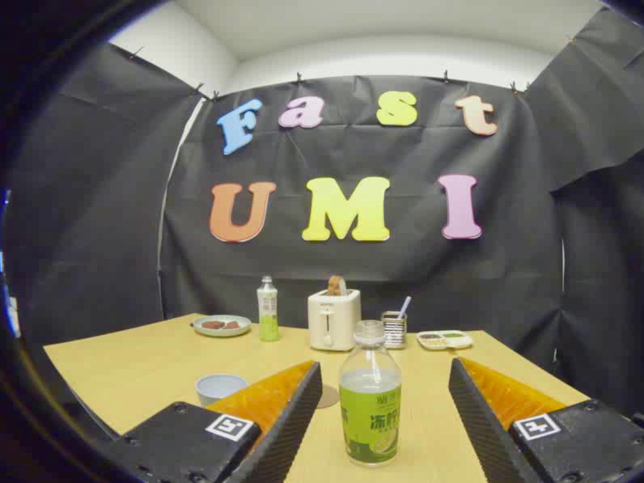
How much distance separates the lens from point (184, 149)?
1298mm

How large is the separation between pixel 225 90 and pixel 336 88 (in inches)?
34.30

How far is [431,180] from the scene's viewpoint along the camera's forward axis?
939mm

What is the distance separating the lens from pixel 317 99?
45.81 inches

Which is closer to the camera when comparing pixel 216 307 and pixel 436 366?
pixel 436 366

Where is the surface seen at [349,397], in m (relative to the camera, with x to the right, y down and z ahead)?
(0.015, 0.153, 0.186)

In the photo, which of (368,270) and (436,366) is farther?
(368,270)

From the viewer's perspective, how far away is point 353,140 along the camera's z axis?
3.496 feet

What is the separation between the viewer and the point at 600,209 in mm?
444

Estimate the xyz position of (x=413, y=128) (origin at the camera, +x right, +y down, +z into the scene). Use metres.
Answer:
(0.369, -0.590, 1.010)

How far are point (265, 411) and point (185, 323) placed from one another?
0.994m

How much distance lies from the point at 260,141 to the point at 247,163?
5.62 inches

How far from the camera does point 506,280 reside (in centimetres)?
76.4

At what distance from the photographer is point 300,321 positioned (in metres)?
0.972

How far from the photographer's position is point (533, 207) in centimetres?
73.5

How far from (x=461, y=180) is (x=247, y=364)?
1008mm

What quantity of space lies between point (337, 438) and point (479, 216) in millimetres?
924

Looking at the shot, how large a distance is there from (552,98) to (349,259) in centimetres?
118.5

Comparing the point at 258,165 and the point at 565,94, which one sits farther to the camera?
the point at 258,165

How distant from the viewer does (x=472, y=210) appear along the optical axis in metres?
0.853

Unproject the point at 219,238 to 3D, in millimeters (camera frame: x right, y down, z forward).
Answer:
(-474, -23, 1128)
